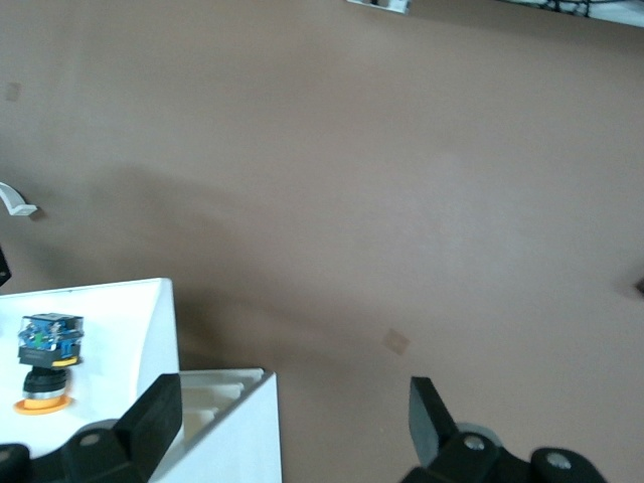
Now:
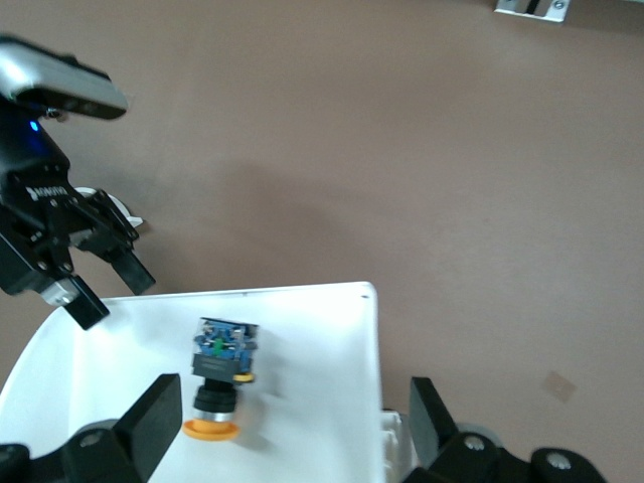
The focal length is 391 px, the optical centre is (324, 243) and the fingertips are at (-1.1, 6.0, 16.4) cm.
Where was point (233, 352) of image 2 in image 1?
[50, 344]
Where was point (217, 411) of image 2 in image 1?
[45, 390]
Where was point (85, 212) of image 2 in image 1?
out of view
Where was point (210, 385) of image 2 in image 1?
[37, 371]
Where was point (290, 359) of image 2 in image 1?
[108, 344]
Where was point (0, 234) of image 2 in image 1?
out of view
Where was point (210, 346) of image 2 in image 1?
[33, 340]
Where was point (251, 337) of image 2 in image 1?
[71, 329]
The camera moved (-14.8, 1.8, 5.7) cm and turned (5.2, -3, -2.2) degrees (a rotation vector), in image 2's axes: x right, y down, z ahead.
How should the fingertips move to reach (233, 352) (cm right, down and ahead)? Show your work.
In image 1: (50, 344)
Lens distortion: small
With the camera's turn undone = (50, 344) rotated by (-5.2, 3, 2.2) degrees = (69, 368)
Shift in x = 69 - 233 = -164 px
Pixels from centre = 69 - 324 = -255 px
Depth = (focal length * move right - pixels from centre * move ahead) / shift = (391 * (-14.8) - (-255) * 5.7) / (-164) = (-5786.8 - (-1453.5)) / (-164) = -4333.3 / (-164) = 26.4 cm
Right of the camera = (x - centre x) * depth / focal length = (233 - 324) * 26.4 / 391 = -6.1 cm
Down from the camera = (y - centre y) * depth / focal length = (352 - 243) * 26.4 / 391 = 7.4 cm
From the fingertips = (right, down, depth) - fingertips = (-6.1, 7.4, 26.4) - (-1.1, 6.0, 16.4) = (-5.0, 1.4, 10.0) cm
Between the fingers? no
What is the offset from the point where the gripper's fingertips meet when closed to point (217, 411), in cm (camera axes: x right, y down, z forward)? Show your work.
In image 1: (45, 390)
Lens distortion: small
With the camera's turn undone = (45, 390) rotated by (-5.2, 3, 2.2) degrees = (59, 415)
Shift in x = 59 - 217 = -158 px
Pixels from centre = 59 - 324 = -265 px
Depth = (focal length * move right - pixels from centre * move ahead) / shift = (391 * (-14.8) - (-265) * 5.7) / (-158) = (-5786.8 - (-1510.5)) / (-158) = -4276.3 / (-158) = 27.1 cm
Right of the camera ≈ -7.5 cm
Down from the camera ≈ 11.8 cm
From the fingertips = (right, down, depth) - fingertips = (-7.5, 11.8, 27.1) - (-1.1, 6.0, 16.4) = (-6.4, 5.8, 10.7) cm
Between the fingers? no
